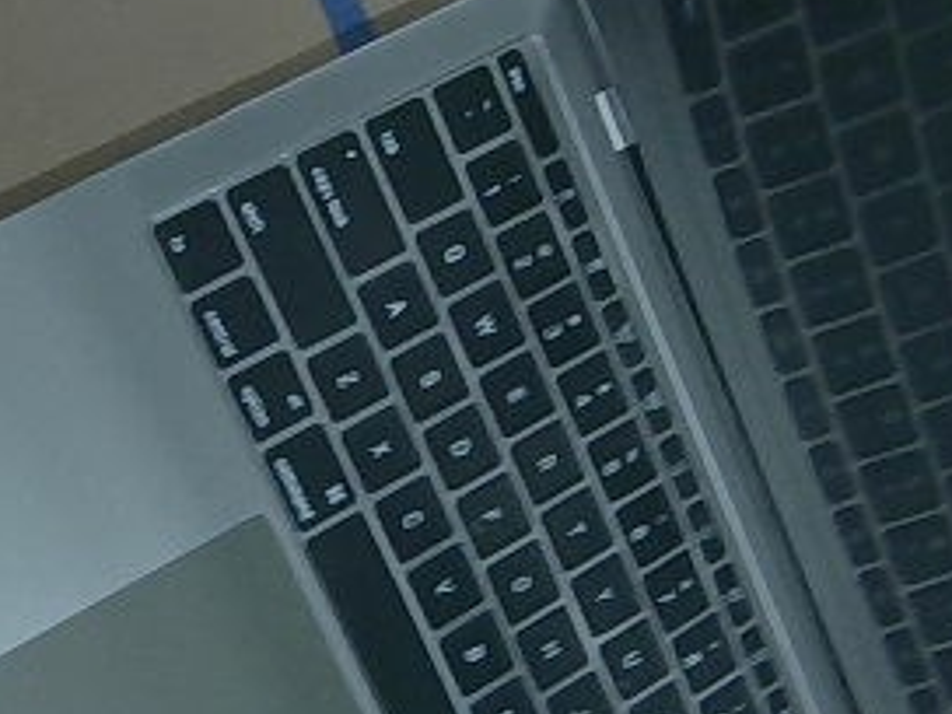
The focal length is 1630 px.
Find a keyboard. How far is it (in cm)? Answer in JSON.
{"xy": [421, 341], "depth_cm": 39.0}
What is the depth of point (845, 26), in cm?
27.0
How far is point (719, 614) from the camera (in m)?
0.423
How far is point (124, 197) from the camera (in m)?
0.362
